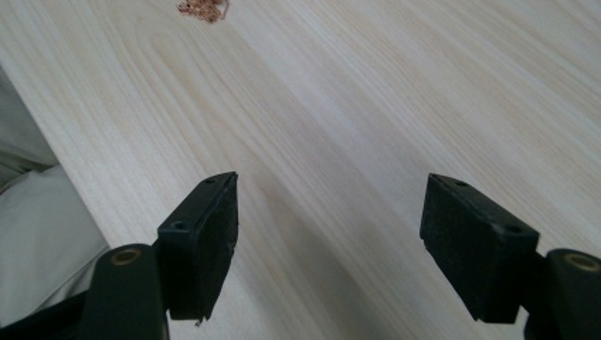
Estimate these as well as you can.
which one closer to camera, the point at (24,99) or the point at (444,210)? the point at (444,210)
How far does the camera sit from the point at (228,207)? ~88 mm
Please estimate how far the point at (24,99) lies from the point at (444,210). ~195 mm
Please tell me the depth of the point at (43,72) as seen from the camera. ~156 mm
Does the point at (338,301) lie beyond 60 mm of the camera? yes
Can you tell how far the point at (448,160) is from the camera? ~142 mm
